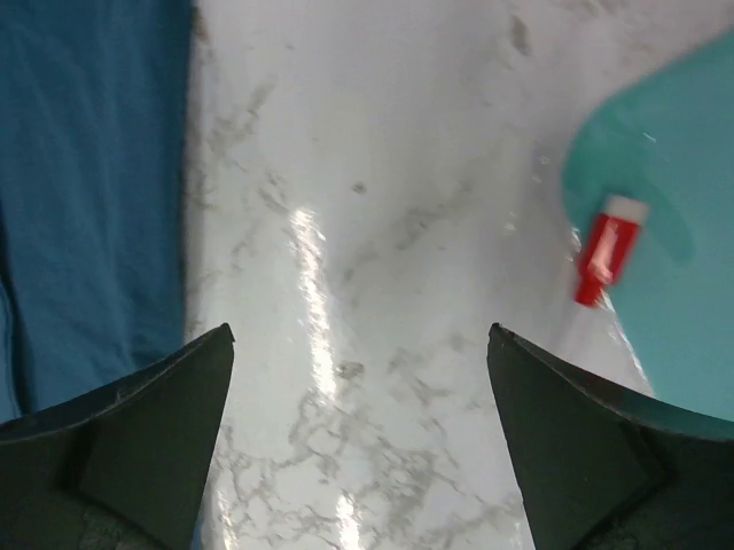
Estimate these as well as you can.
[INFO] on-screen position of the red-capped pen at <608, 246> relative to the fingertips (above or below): Above.
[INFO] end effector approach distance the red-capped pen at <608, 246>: 1.3 inches.
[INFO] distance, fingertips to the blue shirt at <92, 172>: 5.9 inches.
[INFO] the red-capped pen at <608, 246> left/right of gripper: Right.
